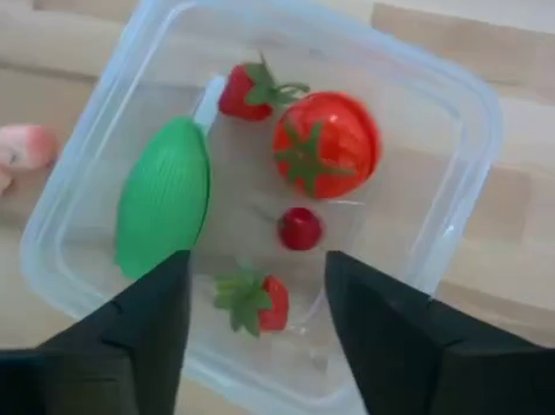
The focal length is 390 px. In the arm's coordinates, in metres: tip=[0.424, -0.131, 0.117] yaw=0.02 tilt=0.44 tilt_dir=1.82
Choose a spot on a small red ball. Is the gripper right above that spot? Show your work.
Small red ball: pixel (300, 228)
Spot straight below the gripper: (272, 248)
Error right in the picture ~ 0.015 m
Error up in the picture ~ 0.013 m
Picture right, in the arm's axes = (cos(yaw), sin(yaw)) = (cos(0.02), sin(0.02)) = (1.000, 0.020)
Picture up, in the arm's axes = (-sin(yaw), cos(yaw)) = (-0.020, 1.000)
Move = error right * picture right + error up * picture up = 0.015 * (1.000, 0.020) + 0.013 * (-0.020, 1.000) = (0.015, 0.013) m
New position = tip + move = (0.424, -0.131) + (0.015, 0.013) = (0.439, -0.118) m
Distance to move = sqrt(0.015**2 + 0.013**2) = 0.01985 m
Lined up (within 0.02 m)? 0.01985 < 0.02, so yes
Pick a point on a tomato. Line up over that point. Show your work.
Tomato: pixel (326, 143)
Spot straight below the gripper: (272, 248)
Error right in the picture ~ 0.026 m
Error up in the picture ~ 0.053 m
Picture right, in the arm's axes = (cos(yaw), sin(yaw)) = (cos(0.02), sin(0.02)) = (1.000, 0.020)
Picture up, in the arm's axes = (-sin(yaw), cos(yaw)) = (-0.020, 1.000)
Move = error right * picture right + error up * picture up = 0.026 * (1.000, 0.020) + 0.053 * (-0.020, 1.000) = (0.025, 0.054) m
New position = tip + move = (0.424, -0.131) + (0.025, 0.054) = (0.449, -0.077) m
Distance to move = sqrt(0.025**2 + 0.054**2) = 0.060 m
Lined up before the move (within 0.02 m)? 0.060 >= 0.02, so no
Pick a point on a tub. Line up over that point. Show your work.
Tub: pixel (470, 110)
Spot straight below the gripper: (272, 248)
Error right in the picture ~ 0.120 m
Error up in the picture ~ 0.084 m
Picture right, in the arm's axes = (cos(yaw), sin(yaw)) = (cos(0.02), sin(0.02)) = (1.000, 0.020)
Picture up, in the arm's axes = (-sin(yaw), cos(yaw)) = (-0.020, 1.000)
Move = error right * picture right + error up * picture up = 0.120 * (1.000, 0.020) + 0.084 * (-0.020, 1.000) = (0.118, 0.086) m
New position = tip + move = (0.424, -0.131) + (0.118, 0.086) = (0.542, -0.045) m
Distance to move = sqrt(0.118**2 + 0.086**2) = 0.146 m
Lined up before the move (within 0.02 m)? 0.146 >= 0.02, so no
